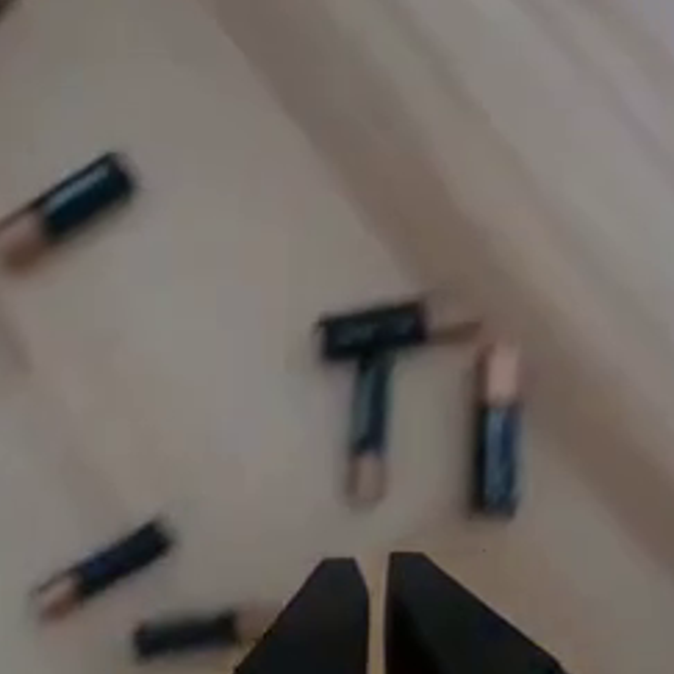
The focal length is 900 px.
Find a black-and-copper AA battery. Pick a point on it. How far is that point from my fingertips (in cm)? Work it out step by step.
Where the fingertips would meet: at (353, 589), depth ≈ 10.9 cm
Black-and-copper AA battery: at (128, 556), depth ≈ 25.8 cm
Ahead = object depth - fingertip depth = 25.8 - 10.9 = 14.9 cm
Right of the fingertips ≈ -5.0 cm
Down from the fingertips ≈ 1.6 cm
Total distance = √(ahead² + right² + down²) = √(14.9² + (-5.0)² + 1.6²) = 15.8 cm
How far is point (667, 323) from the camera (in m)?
0.277
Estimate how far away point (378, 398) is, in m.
0.264
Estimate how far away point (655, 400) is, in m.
0.272
